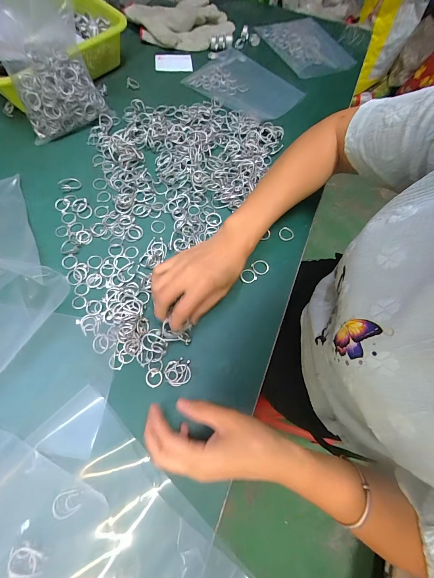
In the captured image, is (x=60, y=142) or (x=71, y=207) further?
(x=60, y=142)

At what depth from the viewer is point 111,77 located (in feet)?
1.666

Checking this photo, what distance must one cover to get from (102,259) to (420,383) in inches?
14.67

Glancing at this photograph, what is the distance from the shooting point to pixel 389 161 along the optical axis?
28.8 centimetres

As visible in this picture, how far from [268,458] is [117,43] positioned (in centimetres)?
69.3

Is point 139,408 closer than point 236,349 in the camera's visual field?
Yes

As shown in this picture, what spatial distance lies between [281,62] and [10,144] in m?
0.547

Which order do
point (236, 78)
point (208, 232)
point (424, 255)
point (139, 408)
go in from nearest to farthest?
point (424, 255) → point (139, 408) → point (208, 232) → point (236, 78)

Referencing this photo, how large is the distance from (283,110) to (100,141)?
334 millimetres

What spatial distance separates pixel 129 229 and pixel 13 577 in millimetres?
383

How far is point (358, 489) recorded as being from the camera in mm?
267

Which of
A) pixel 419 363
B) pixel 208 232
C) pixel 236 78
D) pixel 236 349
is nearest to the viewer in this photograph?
pixel 419 363

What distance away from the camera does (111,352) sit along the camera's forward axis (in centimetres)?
33.0

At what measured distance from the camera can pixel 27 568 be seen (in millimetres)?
249

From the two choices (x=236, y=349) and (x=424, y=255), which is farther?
(x=236, y=349)

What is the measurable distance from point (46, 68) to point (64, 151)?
0.111 metres

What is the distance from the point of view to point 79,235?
1.274ft

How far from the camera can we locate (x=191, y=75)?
535mm

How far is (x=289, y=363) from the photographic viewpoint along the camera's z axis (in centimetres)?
48.1

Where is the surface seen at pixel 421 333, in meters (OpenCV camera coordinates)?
(0.154, 0.034, 0.203)

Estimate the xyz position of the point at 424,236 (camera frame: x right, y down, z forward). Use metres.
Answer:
(0.173, -0.044, 0.225)

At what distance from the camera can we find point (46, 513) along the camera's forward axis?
0.266 m

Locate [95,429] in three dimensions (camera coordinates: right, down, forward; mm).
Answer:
(-135, 156, 299)
